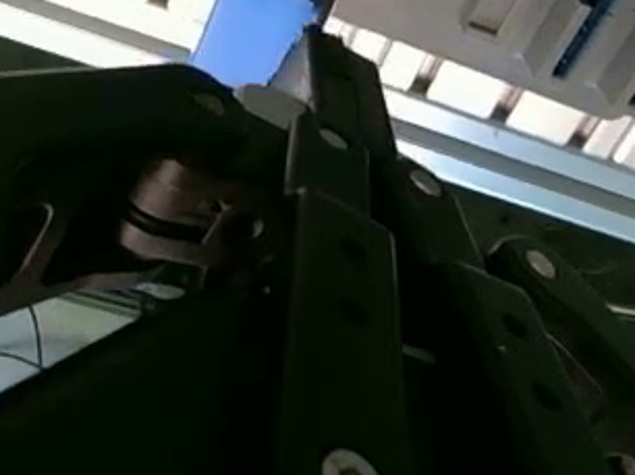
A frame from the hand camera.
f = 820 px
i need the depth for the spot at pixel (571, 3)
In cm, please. From where the picture was taken, the spot at pixel (571, 3) is about 31.2 cm away.
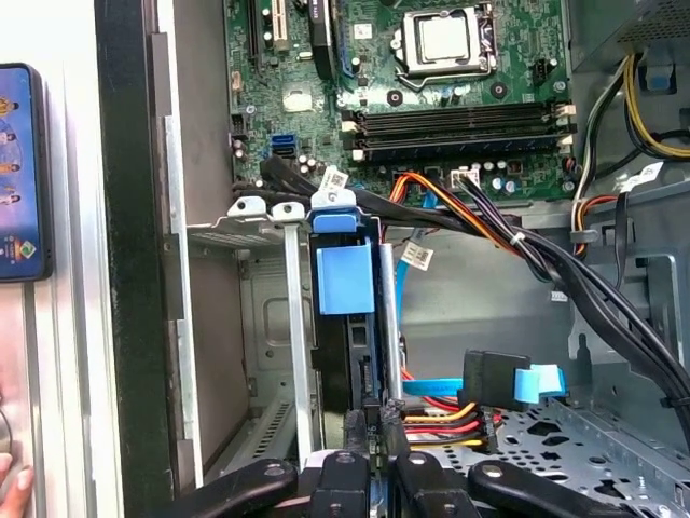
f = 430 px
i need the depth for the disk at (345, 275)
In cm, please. From where the picture was taken, the disk at (345, 275) is about 16.6 cm away.
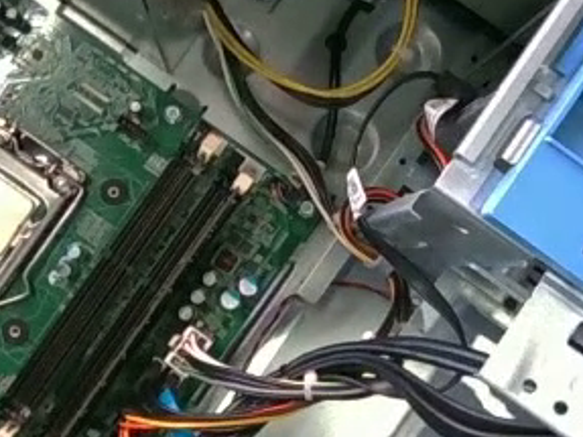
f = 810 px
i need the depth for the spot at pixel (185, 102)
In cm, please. From where the picture was taken, the spot at pixel (185, 102) is about 35.9 cm away.
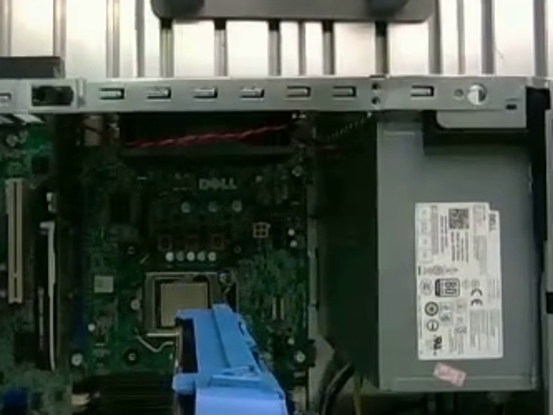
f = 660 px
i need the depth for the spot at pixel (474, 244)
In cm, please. From where the picture was taken, the spot at pixel (474, 244) is about 34.3 cm away.
